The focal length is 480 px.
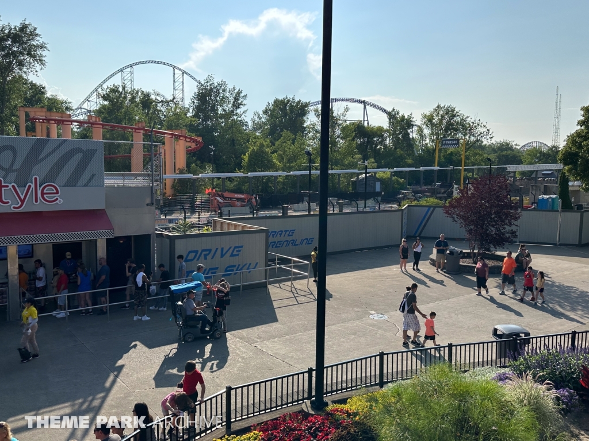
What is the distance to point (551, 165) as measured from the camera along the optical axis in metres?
45.8

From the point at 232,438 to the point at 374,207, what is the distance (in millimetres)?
29592

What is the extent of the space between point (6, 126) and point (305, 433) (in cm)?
5089

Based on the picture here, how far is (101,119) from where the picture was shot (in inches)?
2339

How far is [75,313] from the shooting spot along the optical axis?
14109 mm

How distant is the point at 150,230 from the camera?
15727mm

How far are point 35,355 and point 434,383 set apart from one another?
339 inches

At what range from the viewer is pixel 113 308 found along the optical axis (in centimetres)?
1475

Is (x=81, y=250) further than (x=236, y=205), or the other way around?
(x=236, y=205)

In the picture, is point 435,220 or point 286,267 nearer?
point 286,267

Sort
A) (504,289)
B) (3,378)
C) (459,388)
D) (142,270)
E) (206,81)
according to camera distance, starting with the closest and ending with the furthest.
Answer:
(459,388)
(3,378)
(142,270)
(504,289)
(206,81)

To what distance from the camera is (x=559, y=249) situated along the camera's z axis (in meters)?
27.0

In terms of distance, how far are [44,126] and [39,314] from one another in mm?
31819

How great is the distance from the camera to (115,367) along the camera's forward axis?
10.2m

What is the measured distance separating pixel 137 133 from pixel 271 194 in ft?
52.9

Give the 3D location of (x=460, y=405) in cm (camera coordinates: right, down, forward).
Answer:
(211, 235, 615)

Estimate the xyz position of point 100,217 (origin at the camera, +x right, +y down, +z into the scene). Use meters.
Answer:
(-5.69, -0.09, 14.23)

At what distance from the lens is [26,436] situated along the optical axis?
296 inches

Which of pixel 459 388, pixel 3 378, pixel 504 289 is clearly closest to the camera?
pixel 459 388

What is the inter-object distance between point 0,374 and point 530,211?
2772 centimetres

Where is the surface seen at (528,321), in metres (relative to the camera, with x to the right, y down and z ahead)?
(6.82, 2.94, 14.12)

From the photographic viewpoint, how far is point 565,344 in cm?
1118

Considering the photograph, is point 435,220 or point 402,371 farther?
point 435,220
